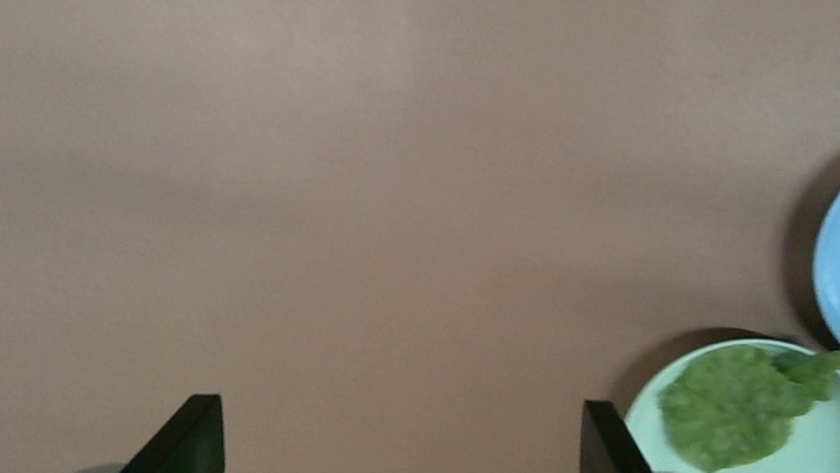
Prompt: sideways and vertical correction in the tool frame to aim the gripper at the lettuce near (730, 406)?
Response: 24.2cm right; 13.1cm down.

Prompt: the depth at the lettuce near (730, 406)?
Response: 48.5cm.

